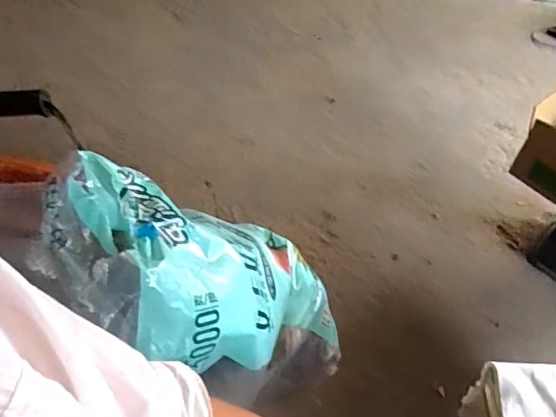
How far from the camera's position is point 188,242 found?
566mm

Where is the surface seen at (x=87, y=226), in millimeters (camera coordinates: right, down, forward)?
(-200, 19, 518)

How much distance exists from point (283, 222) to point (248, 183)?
154 mm

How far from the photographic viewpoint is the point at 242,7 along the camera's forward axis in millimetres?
1740

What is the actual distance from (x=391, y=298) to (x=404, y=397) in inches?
8.20

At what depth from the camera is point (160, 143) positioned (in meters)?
1.432

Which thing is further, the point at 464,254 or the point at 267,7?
the point at 267,7

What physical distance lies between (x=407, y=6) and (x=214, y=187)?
94.6 cm

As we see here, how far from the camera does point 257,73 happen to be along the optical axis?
1.604 m

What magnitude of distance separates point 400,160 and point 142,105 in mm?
801

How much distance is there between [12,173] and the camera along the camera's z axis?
53.5 cm

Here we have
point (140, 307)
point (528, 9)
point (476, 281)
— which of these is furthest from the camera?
point (528, 9)

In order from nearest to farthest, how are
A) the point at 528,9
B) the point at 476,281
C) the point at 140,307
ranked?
the point at 140,307
the point at 476,281
the point at 528,9

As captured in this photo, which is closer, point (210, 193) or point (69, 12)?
point (210, 193)

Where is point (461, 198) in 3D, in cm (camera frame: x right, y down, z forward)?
(45.9, -2.6, 119.9)

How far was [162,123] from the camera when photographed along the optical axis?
4.779 ft

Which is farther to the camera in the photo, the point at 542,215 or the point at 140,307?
the point at 542,215

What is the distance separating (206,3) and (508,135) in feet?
3.678

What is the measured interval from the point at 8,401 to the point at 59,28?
190.5 cm

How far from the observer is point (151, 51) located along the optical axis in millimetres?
1549

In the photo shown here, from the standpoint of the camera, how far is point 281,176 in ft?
4.169

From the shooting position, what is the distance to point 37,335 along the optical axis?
25.3cm

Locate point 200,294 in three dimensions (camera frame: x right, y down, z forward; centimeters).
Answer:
(-8.2, 9.1, 51.6)
